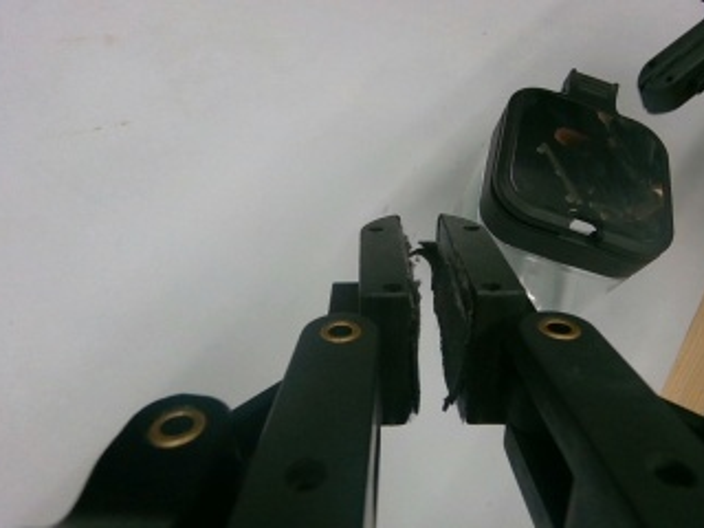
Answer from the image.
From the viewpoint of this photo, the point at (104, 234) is 24.3 cm away.
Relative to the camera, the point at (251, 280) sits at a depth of 24.1 cm.
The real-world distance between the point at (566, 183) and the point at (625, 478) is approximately 15.8 cm.
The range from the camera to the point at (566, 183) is 18.0 cm.
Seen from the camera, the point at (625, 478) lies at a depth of 4.3 cm.
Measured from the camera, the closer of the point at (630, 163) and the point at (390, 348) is the point at (390, 348).
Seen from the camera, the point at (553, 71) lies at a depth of 35.9 cm.
